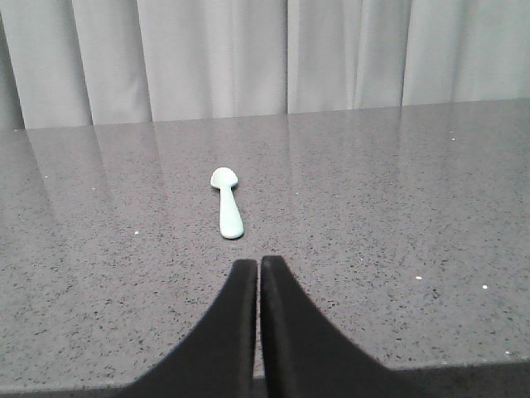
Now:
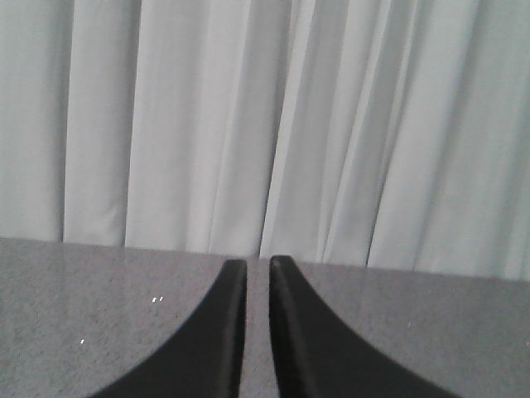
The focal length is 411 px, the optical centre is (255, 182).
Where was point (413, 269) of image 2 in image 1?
[452, 99]
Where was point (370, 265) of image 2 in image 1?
[405, 103]
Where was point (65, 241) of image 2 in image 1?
[94, 123]
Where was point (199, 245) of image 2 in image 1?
[225, 109]
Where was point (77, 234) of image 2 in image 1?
[104, 113]
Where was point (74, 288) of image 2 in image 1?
[109, 148]
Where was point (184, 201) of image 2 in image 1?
[202, 64]
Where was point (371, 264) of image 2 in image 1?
[406, 102]
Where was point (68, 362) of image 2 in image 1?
[110, 184]
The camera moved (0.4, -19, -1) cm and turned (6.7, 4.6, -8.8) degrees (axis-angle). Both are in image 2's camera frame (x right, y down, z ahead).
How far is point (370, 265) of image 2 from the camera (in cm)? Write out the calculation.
Same point in image 1: (405, 103)
Lens distortion: small
Corrected for the turn = (405, 103) rotated by (-6.7, -4.6, 8.8) degrees = (373, 174)
Parallax in y = 174 − 265 = -91 px
Pixels from centre = 174 − 182 = -8 px
Depth = (focal length × move down − pixels from centre × move ahead) / parallax = (411 × (-19) − (-8) × (-1)) / (-91) = (-7809 − 8) / (-91) = -7817 / (-91) = 85.9 cm
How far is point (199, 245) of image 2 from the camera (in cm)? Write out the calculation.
Same point in image 1: (225, 109)
Lens distortion: small
Corrected for the turn = (225, 109) rotated by (-6.7, -4.6, 8.8) degrees = (200, 151)
Parallax in y = 151 − 245 = -94 px
Pixels from centre = 151 − 182 = -31 px
Depth = (focal length × move down − pixels from centre × move ahead) / parallax = (411 × (-19) − (-31) × (-1)) / (-94) = (-7809 − 31) / (-94) = -7840 / (-94) = 83.4 cm
